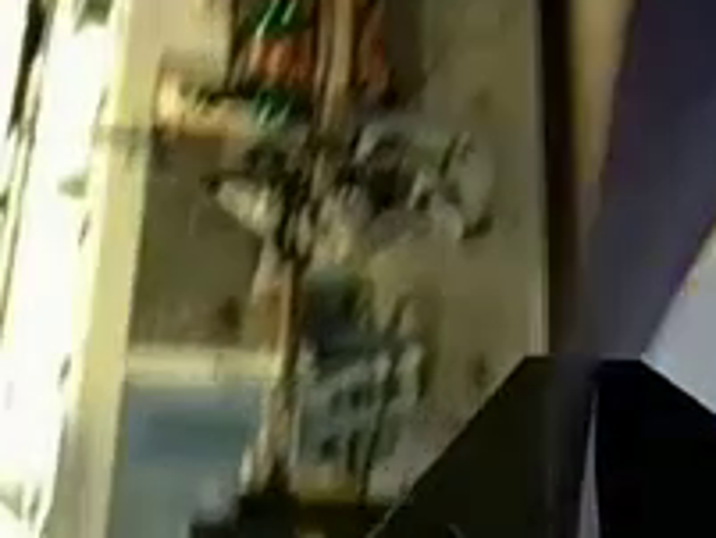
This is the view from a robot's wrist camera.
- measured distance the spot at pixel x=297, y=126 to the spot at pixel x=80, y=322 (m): 1.01
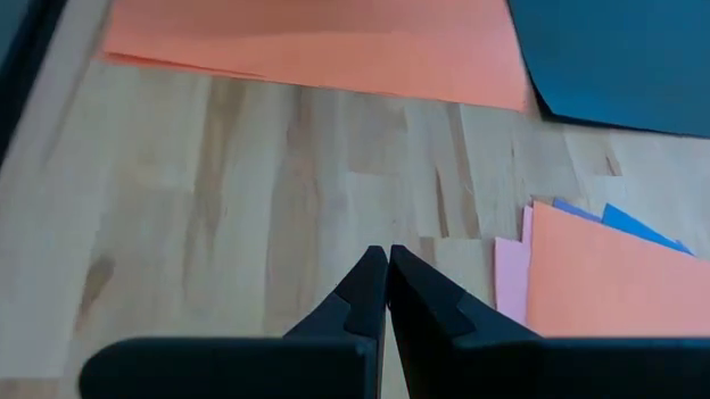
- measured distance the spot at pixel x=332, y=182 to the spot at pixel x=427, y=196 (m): 0.06
